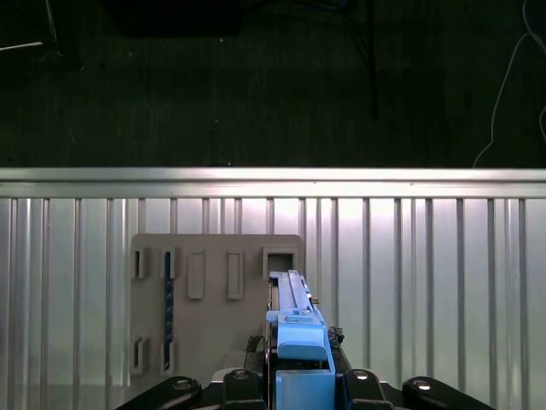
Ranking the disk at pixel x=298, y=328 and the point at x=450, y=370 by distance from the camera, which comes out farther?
The point at x=450, y=370.
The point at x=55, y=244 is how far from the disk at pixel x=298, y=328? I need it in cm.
39.4 centimetres.
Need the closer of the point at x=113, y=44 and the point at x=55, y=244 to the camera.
The point at x=55, y=244.
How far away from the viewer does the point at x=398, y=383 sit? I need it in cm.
41.5 centimetres.
